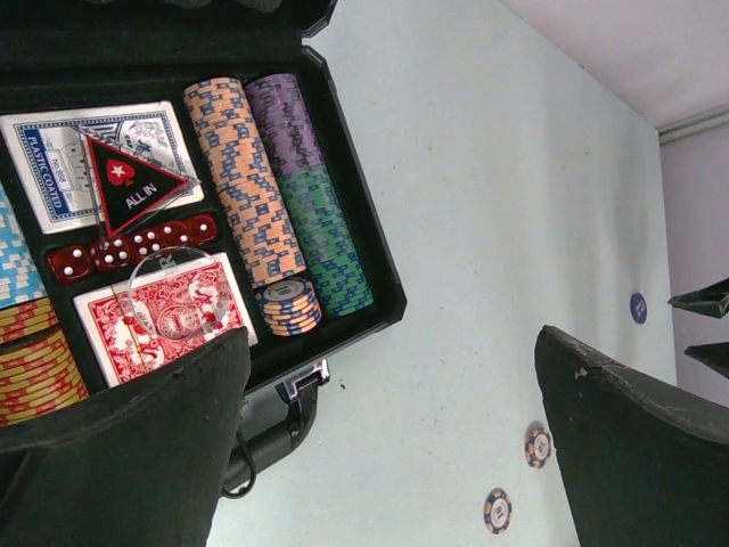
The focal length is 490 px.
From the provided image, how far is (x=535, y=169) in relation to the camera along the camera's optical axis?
1.994 feet

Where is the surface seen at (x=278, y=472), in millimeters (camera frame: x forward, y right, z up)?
(355, -61, -143)

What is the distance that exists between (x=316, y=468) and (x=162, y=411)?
0.303 metres

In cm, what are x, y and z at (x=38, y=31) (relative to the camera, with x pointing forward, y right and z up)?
(25.6, -16.4, 12.2)

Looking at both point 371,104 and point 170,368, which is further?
point 371,104

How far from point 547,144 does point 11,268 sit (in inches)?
23.14

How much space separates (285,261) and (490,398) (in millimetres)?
286

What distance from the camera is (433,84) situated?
1.676 feet

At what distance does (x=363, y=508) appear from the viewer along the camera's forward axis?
393mm

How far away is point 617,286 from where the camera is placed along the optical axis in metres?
0.698

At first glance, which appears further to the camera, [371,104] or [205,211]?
[371,104]

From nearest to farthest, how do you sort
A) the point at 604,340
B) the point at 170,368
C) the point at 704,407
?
the point at 704,407 → the point at 170,368 → the point at 604,340

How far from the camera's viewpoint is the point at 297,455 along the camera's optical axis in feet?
1.202

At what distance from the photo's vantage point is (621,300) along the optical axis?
70.0cm

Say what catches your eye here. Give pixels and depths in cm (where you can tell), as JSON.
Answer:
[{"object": "red deck", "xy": [154, 324], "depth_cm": 29.3}, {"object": "clear disc", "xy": [178, 292]}, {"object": "blue deck", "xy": [44, 158], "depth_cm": 27.5}]

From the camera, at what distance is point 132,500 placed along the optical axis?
0.280ft

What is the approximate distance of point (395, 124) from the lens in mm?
472

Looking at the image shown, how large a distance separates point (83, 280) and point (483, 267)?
0.372m
